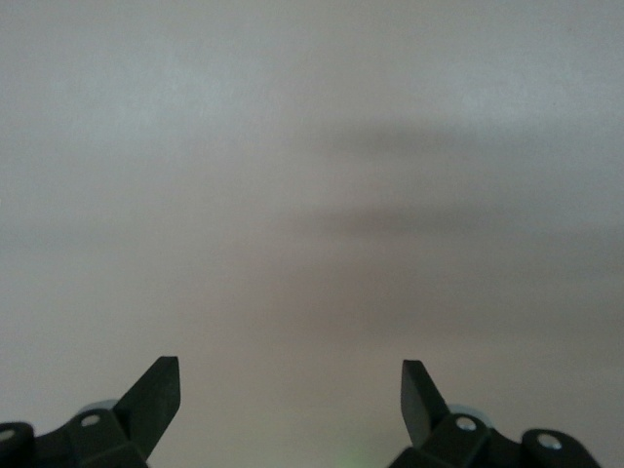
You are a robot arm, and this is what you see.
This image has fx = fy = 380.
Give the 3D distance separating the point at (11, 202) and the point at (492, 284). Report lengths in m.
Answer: 0.661 meters.
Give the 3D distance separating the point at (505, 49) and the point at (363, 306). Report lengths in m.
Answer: 0.378 meters.
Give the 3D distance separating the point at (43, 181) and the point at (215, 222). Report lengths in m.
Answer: 0.220 meters.
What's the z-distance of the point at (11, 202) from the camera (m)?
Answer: 0.480 meters.
